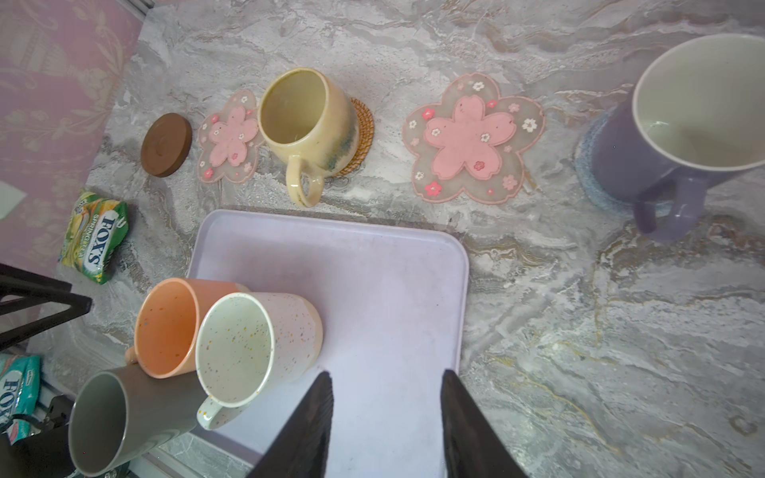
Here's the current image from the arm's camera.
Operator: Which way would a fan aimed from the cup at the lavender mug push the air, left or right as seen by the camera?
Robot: Right
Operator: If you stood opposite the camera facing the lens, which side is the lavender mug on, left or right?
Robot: Left
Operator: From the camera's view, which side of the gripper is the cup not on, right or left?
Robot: Right
